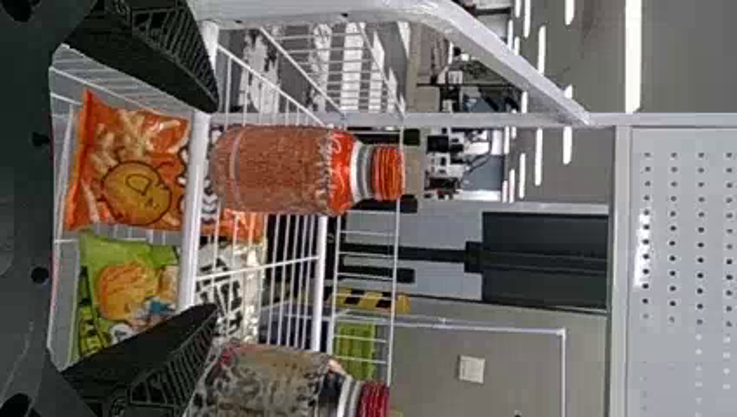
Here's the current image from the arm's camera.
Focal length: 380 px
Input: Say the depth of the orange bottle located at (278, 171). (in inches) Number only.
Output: 9.7
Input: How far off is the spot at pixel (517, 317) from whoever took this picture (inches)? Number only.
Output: 75.2
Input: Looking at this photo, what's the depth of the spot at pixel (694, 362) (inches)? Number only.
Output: 15.3
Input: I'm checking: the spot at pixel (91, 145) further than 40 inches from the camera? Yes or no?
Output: No
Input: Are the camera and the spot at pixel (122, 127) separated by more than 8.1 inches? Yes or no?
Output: Yes
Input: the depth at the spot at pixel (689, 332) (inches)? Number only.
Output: 15.3
